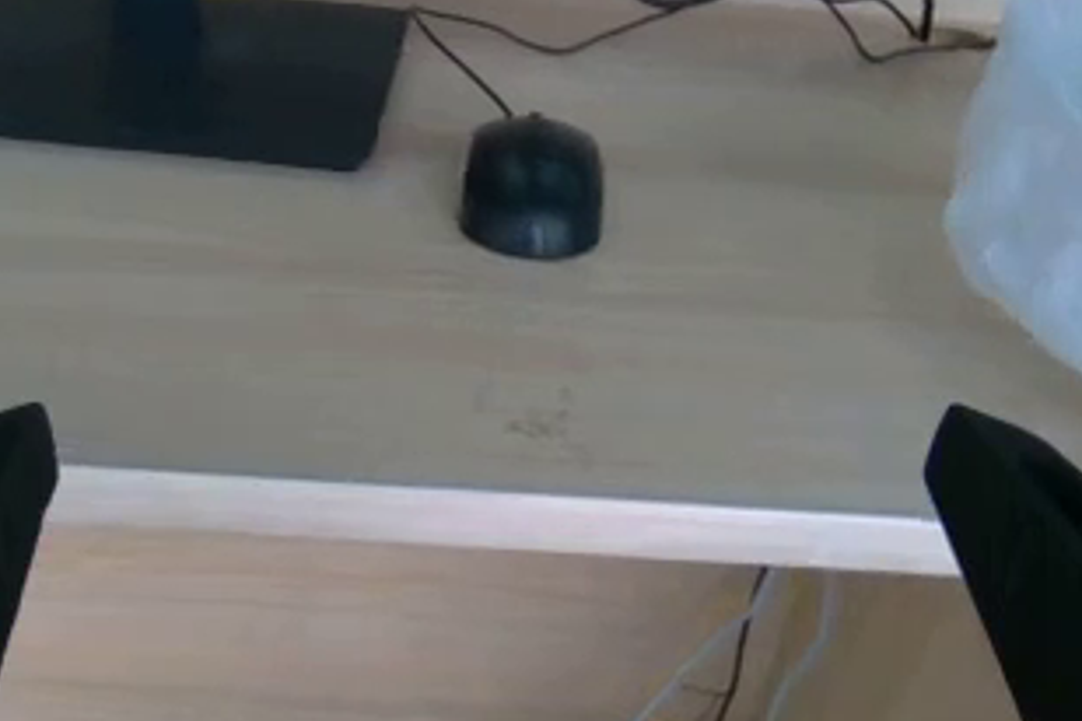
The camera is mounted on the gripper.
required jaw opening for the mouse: 5 centimetres
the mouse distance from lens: 41 centimetres
